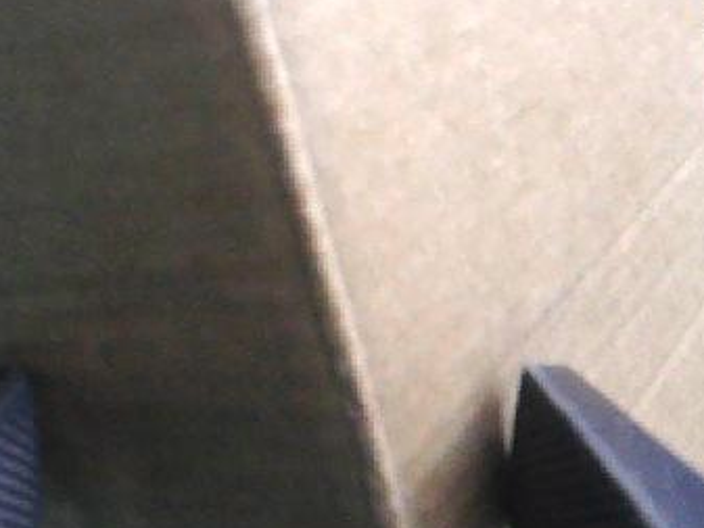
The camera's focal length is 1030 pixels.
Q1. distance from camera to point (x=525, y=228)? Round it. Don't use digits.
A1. thirteen centimetres

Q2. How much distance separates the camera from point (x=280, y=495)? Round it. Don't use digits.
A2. eleven centimetres

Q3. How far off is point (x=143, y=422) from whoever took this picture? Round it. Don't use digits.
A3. eleven centimetres

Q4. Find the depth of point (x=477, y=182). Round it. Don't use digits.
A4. twelve centimetres

